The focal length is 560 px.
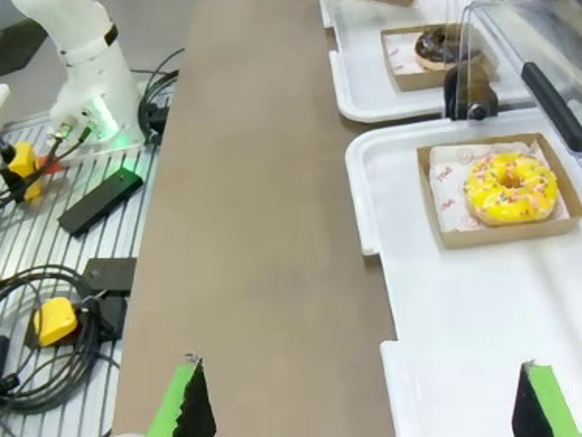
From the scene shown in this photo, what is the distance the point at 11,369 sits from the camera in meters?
0.697

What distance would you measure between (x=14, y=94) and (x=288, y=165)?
2.821m

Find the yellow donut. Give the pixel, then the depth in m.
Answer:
(509, 187), 0.524 m

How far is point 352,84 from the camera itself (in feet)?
2.437

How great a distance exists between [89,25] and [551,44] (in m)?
0.768

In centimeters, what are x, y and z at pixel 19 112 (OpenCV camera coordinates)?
(-144.8, -55.6, 272.7)

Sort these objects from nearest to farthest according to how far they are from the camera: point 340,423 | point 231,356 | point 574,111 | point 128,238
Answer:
point 574,111
point 340,423
point 231,356
point 128,238

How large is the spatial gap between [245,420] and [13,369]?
17.11 inches

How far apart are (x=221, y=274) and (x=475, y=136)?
0.315 m

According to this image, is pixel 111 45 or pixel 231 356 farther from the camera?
pixel 111 45

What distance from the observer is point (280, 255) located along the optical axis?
0.561m

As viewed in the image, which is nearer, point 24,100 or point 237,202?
point 237,202

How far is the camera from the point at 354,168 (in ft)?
1.935

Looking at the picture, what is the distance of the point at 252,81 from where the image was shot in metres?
0.817

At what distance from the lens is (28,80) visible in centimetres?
298.9

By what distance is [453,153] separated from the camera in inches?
23.01

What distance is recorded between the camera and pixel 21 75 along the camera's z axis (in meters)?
3.075

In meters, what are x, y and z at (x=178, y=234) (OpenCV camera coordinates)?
(-0.124, 0.017, 0.613)
